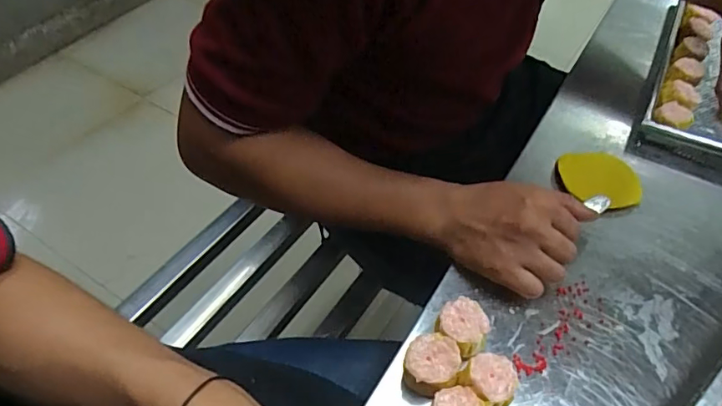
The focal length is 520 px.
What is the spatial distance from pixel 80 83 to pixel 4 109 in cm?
26.2

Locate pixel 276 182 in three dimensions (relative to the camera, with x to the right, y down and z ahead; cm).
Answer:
(-7.4, -1.8, 44.9)

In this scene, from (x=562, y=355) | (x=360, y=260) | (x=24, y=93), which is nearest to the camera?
(x=562, y=355)

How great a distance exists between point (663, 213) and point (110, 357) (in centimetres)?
50.5

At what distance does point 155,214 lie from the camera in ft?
6.215

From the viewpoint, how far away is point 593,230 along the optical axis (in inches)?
19.37

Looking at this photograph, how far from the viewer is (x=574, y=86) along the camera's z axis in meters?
0.673

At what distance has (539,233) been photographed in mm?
412

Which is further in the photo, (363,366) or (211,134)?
(363,366)

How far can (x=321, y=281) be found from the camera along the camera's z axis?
700mm

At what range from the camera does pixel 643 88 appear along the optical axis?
65.9 cm

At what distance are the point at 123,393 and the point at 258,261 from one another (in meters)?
0.419

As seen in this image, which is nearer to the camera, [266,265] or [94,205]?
[266,265]

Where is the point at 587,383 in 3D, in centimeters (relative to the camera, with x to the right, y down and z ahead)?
(17.3, 13.8, 39.3)

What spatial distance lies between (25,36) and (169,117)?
0.646 m

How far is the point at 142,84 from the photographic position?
189.9 cm

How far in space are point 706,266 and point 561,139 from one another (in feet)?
0.643

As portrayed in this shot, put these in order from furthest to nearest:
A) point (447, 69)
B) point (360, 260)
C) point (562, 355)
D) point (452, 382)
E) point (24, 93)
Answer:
point (24, 93), point (360, 260), point (447, 69), point (562, 355), point (452, 382)

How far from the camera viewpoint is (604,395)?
1.274 feet

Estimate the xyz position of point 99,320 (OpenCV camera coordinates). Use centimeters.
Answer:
(-16.4, 7.4, 32.5)

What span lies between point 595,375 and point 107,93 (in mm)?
1933

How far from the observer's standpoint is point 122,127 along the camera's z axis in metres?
1.854

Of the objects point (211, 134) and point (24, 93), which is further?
point (24, 93)
